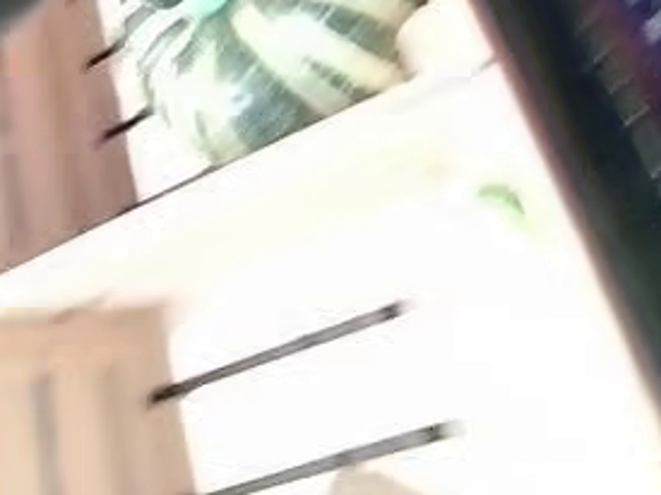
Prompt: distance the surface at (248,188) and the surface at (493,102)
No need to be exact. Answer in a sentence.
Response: The straight-line distance between the surface at (248,188) and the surface at (493,102) is 14 centimeters.

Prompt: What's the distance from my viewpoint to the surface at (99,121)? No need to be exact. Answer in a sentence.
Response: The camera is separated from the surface at (99,121) by 65 centimeters.

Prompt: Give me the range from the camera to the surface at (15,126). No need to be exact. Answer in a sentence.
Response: The estimated depth of the surface at (15,126) from the camera is 59 centimeters.

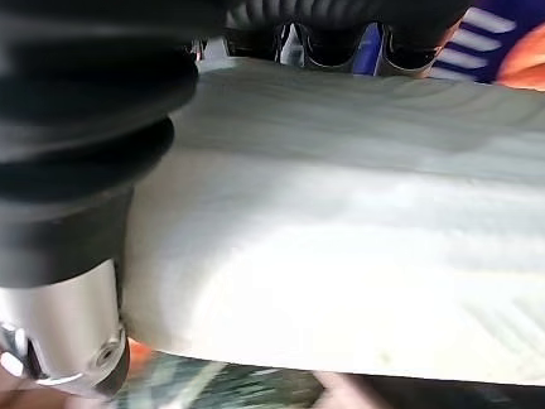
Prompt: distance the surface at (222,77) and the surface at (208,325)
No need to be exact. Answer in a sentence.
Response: The straight-line distance between the surface at (222,77) and the surface at (208,325) is 6 centimeters.

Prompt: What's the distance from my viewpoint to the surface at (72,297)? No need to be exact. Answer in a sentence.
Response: The camera is separated from the surface at (72,297) by 7 centimeters.

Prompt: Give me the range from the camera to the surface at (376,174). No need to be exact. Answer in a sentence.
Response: The estimated depth of the surface at (376,174) from the camera is 9 centimeters.

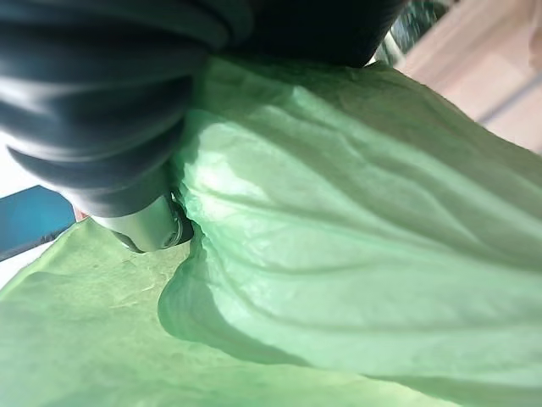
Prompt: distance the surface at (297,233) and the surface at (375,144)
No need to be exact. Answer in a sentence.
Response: The straight-line distance between the surface at (297,233) and the surface at (375,144) is 4 centimeters.

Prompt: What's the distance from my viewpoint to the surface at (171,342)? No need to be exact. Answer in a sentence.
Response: The camera is separated from the surface at (171,342) by 15 centimeters.

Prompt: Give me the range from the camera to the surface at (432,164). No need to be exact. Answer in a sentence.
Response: The estimated depth of the surface at (432,164) from the camera is 10 centimeters.

